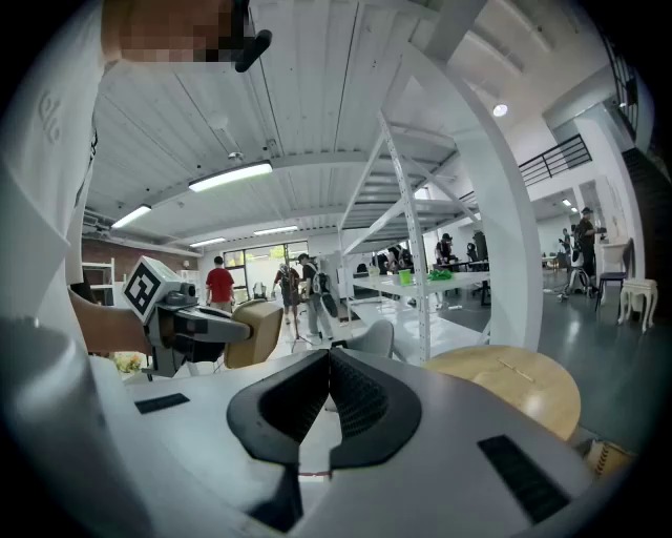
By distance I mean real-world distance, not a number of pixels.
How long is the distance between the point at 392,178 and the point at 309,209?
9.844ft

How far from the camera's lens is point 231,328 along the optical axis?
0.187 m

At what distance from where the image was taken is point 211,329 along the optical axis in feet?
0.574

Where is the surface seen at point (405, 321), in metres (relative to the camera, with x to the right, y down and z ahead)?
(0.722, 0.516, 1.476)

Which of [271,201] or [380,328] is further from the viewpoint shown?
[271,201]

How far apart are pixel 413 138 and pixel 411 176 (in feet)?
1.527

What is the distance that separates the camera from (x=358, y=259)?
5286 millimetres

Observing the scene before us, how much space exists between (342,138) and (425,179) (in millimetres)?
1345

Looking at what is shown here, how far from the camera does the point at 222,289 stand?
9.811 feet

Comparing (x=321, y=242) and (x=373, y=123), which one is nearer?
(x=373, y=123)

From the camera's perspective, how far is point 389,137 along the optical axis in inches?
26.26

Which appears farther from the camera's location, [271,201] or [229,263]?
[229,263]

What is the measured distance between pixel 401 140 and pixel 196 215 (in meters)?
4.356

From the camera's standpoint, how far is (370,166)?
1.007 m

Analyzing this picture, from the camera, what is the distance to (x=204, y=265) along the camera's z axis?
168.16 inches

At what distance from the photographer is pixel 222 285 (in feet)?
9.803

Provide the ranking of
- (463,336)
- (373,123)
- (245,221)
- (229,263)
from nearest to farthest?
(463,336) < (373,123) < (245,221) < (229,263)

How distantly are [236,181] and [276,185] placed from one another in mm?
735

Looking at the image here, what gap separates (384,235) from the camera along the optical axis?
1.498 m

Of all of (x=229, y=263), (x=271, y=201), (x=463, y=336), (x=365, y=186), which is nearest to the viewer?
(x=463, y=336)

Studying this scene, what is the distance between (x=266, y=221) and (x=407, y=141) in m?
3.754

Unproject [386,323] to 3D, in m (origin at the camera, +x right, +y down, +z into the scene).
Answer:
(0.364, 0.368, 1.032)

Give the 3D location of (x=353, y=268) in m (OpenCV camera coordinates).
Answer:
(0.650, -0.039, 5.279)
